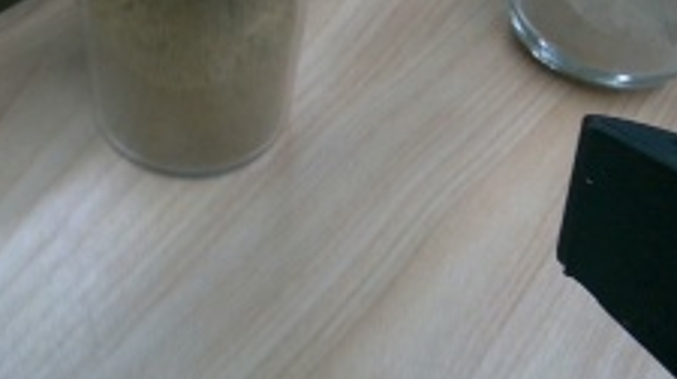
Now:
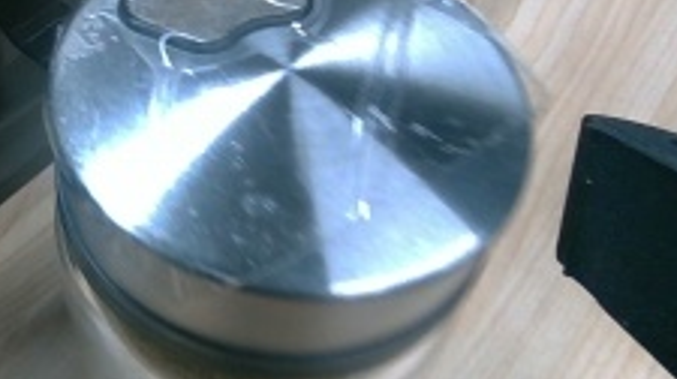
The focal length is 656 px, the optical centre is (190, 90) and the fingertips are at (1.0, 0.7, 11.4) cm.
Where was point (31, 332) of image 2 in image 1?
[48, 69]
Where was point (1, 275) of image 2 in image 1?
[24, 38]
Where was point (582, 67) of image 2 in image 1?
out of view
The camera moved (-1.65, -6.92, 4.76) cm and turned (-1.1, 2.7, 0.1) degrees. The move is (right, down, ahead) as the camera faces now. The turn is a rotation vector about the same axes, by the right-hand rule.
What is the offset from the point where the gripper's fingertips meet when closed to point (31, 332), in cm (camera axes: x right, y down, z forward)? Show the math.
Match in image 1: (48, 69)
Lens distortion: small
With the camera's turn undone = (48, 69) rotated by (1.1, -2.7, -0.1) degrees = (15, 56)
Parallax in y = 56 - 332 = -276 px
Pixels from centre = 56 - 90 = -34 px
Depth = (focal length * move down - pixels from centre * move ahead) / parallax = (656 * (-6.92) - (-34) * 4.76) / (-276) = (-4539.52 - (-161.84)) / (-276) = -4377.68 / (-276) = 15.9 cm
Right of the camera = (x - centre x) * depth / focal length = (31 - 190) * 15.9 / 656 = -3.9 cm
Down from the camera = (y - centre y) * depth / focal length = (332 - 90) * 15.9 / 656 = 5.9 cm
From the fingertips = (right, down, depth) - fingertips = (-3.9, 5.9, 15.9) - (1.0, 0.7, 11.4) = (-4.9, 5.2, 4.5) cm
Between the fingers? no
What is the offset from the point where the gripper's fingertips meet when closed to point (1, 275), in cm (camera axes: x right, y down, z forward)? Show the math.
Match in image 1: (24, 38)
Lens distortion: small
With the camera's turn undone = (24, 38) rotated by (1.1, -2.7, -0.1) degrees = (-10, 25)
Parallax in y = 25 - 275 = -250 px
Pixels from centre = 25 - 90 = -65 px
Depth = (focal length * move down - pixels from centre * move ahead) / parallax = (656 * (-6.92) - (-65) * 4.76) / (-250) = (-4539.52 - (-309.4)) / (-250) = -4230.12 / (-250) = 16.9 cm
Right of the camera = (x - centre x) * depth / focal length = (1 - 190) * 16.9 / 656 = -4.9 cm
Down from the camera = (y - centre y) * depth / focal length = (275 - 90) * 16.9 / 656 = 4.8 cm
From the fingertips = (right, down, depth) - fingertips = (-4.9, 4.8, 16.9) - (1.0, 0.7, 11.4) = (-5.9, 4.1, 5.5) cm
Between the fingers? no
